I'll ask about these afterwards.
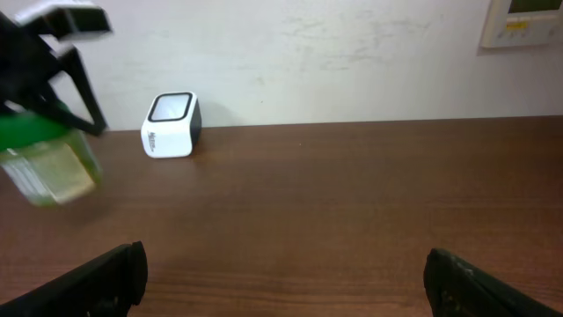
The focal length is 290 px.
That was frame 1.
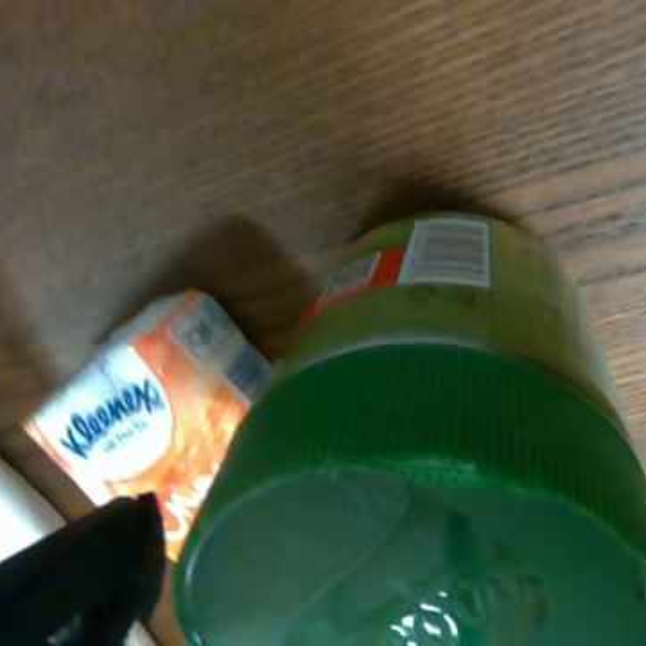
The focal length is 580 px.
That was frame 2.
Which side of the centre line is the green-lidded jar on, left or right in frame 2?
Right.
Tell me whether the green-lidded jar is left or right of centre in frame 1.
Left.
